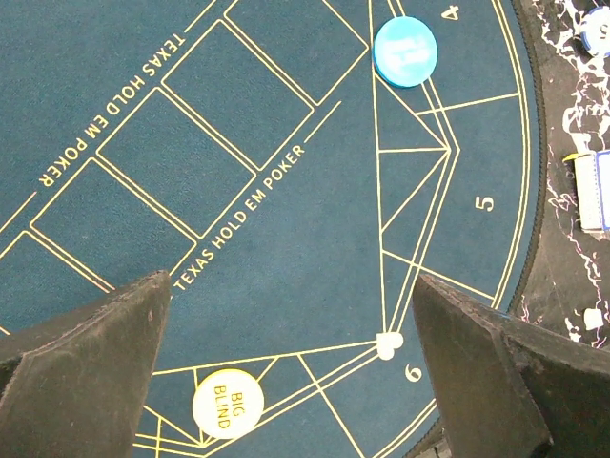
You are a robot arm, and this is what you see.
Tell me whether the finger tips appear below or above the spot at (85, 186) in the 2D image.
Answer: Below.
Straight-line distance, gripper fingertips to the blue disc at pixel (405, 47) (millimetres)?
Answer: 232 mm.
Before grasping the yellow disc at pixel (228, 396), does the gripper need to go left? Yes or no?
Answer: Yes.
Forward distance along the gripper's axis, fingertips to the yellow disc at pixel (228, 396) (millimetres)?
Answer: 16 mm.
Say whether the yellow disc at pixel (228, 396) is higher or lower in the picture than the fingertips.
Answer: Lower.
